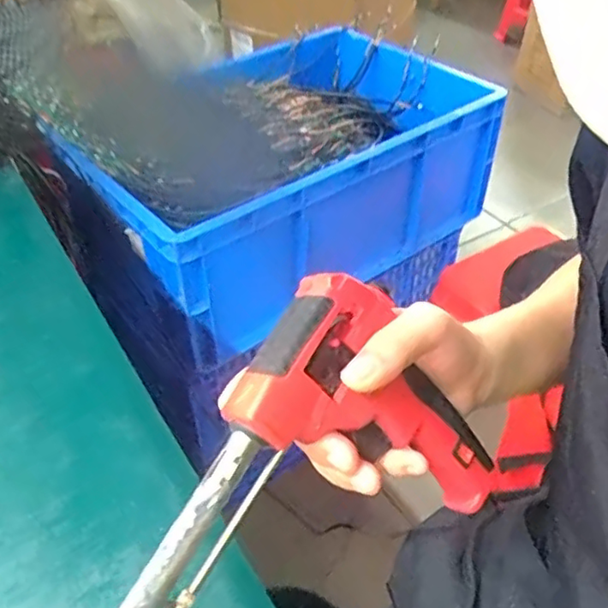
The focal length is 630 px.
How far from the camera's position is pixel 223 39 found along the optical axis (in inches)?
66.60

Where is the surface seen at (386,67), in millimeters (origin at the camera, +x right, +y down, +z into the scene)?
(146, -417, 1105)

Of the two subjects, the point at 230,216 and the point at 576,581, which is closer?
the point at 576,581

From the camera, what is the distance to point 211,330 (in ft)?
2.675

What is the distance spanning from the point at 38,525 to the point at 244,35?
152.2 cm

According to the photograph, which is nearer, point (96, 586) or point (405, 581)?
point (96, 586)

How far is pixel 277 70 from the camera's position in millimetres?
1070

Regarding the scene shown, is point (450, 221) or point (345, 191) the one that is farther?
point (450, 221)

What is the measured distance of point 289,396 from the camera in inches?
10.30

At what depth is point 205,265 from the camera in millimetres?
735

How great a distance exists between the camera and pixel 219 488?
9.82 inches

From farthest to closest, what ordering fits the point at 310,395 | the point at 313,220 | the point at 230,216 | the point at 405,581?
the point at 313,220, the point at 230,216, the point at 405,581, the point at 310,395

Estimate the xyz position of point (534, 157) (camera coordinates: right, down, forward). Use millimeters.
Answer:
(812, -516, 2204)

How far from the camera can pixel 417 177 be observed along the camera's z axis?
95.9cm

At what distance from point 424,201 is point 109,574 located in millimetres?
806

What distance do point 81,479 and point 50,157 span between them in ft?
1.907

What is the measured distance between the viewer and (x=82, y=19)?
1.184m

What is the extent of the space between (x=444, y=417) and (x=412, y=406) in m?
0.026

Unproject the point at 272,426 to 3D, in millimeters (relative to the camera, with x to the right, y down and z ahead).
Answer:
(-13, 50, 256)

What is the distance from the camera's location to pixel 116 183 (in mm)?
845

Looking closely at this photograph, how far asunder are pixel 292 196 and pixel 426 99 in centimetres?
40.8

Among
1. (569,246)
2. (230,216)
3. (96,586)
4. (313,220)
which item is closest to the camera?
(96,586)

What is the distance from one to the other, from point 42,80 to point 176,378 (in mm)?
522
